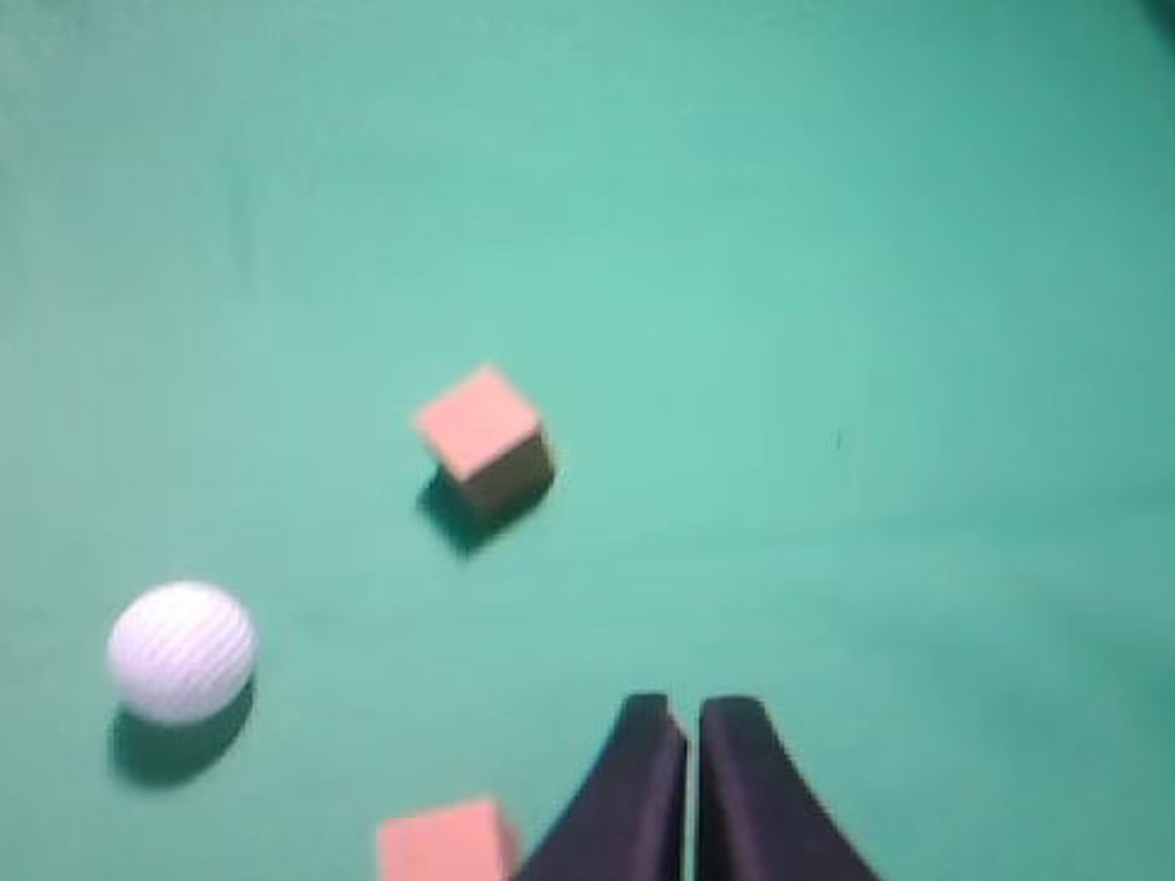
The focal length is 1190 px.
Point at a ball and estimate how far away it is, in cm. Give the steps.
Position in the image: (183, 644)
Edge pixels: (162, 589), (206, 720)
Apparent span = √((206 - 162)² + (720 - 589)²) = 138 px
Actual span ≈ 4.0 cm
Depth = focal length × actual span / apparent span = 1190 × 4.0 / 138 = 34.5 cm
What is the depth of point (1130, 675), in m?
0.33
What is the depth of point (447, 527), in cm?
38.6
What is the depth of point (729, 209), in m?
0.45
